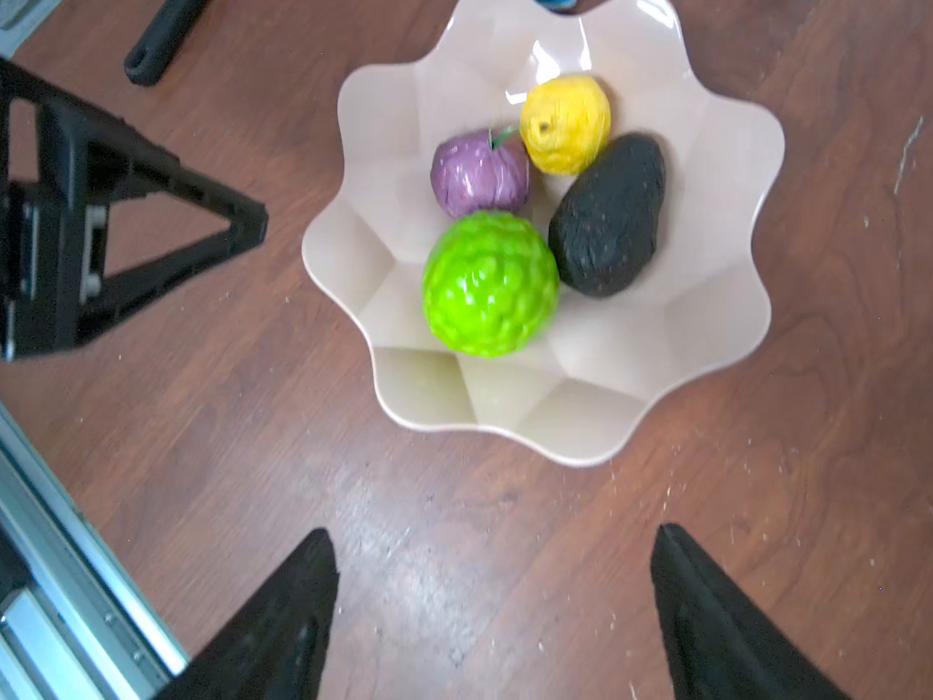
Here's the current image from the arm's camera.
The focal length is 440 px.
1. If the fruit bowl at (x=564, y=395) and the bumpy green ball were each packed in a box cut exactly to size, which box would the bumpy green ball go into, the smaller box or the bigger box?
the smaller box
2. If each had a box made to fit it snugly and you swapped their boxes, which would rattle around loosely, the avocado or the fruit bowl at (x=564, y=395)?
the avocado
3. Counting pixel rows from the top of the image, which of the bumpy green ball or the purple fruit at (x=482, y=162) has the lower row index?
the purple fruit
